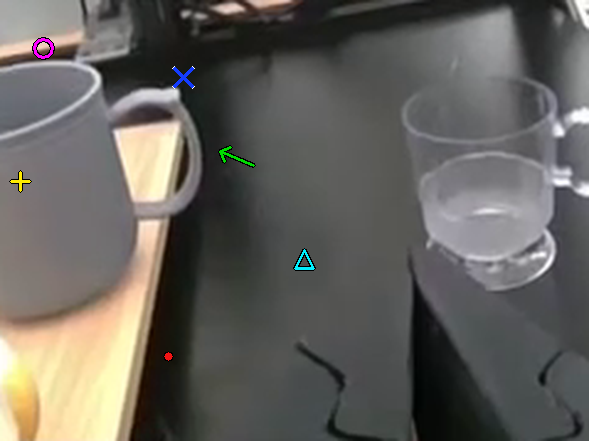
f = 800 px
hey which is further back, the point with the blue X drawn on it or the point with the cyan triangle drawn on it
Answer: The point with the blue X drawn on it.
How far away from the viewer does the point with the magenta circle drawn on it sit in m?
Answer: 0.80 meters.
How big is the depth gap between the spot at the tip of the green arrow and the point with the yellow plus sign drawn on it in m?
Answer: 0.24 meters.
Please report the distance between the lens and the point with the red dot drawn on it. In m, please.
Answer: 0.39 meters.
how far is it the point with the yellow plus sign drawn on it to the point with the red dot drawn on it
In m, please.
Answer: 0.12 meters.
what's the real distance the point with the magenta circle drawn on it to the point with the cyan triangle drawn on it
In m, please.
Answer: 0.49 meters.
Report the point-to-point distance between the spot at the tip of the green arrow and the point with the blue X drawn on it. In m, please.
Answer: 0.16 meters.
